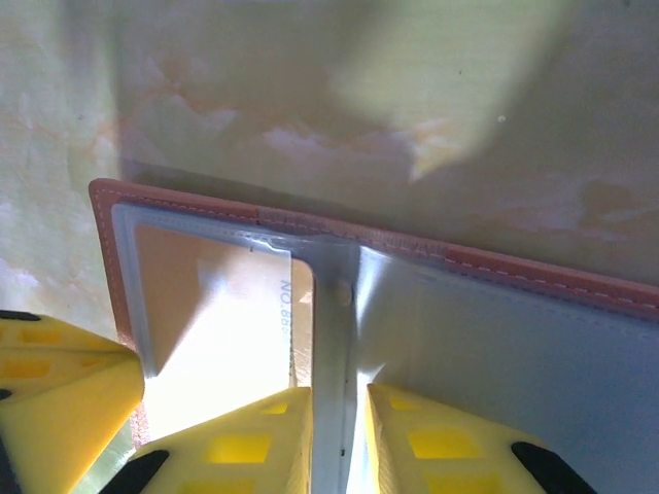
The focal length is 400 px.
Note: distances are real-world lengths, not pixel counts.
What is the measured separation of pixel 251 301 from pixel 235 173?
3.2 cm

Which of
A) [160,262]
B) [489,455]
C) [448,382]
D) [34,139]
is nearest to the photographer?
[489,455]

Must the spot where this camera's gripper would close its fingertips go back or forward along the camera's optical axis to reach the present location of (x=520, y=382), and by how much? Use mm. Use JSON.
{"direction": "back", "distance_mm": 17}

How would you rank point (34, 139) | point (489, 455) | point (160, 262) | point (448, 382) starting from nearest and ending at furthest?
point (489, 455) < point (448, 382) < point (160, 262) < point (34, 139)

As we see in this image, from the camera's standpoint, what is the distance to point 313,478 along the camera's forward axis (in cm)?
11.0

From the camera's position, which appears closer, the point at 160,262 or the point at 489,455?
the point at 489,455

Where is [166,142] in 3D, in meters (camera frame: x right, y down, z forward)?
(-0.044, -0.028, 0.106)

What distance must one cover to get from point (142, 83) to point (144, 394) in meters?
0.100

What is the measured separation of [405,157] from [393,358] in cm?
4.3

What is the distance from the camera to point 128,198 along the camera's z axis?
0.375 feet

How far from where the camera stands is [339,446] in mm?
103

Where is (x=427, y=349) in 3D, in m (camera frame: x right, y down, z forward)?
(0.020, 0.021, 0.083)

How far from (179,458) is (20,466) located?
0.058 metres

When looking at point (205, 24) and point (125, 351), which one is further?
point (125, 351)

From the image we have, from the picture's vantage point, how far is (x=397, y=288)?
0.082 meters

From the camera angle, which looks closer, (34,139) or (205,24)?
(205,24)

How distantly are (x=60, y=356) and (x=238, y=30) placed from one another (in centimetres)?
9.7

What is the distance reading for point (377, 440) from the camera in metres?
0.074

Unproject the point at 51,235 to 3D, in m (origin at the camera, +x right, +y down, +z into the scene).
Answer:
(-0.106, -0.005, 0.150)

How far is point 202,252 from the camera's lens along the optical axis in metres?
0.103

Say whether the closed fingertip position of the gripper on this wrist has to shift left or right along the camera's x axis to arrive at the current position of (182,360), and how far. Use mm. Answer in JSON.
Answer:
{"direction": "left", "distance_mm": 47}

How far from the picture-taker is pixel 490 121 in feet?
0.221

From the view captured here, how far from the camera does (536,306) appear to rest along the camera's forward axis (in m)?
0.070

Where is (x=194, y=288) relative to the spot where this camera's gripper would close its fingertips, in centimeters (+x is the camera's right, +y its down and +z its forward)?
(-3.9, -2.5, 1.6)

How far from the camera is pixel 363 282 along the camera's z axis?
8.5 cm

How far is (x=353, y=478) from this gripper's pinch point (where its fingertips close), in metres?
0.029
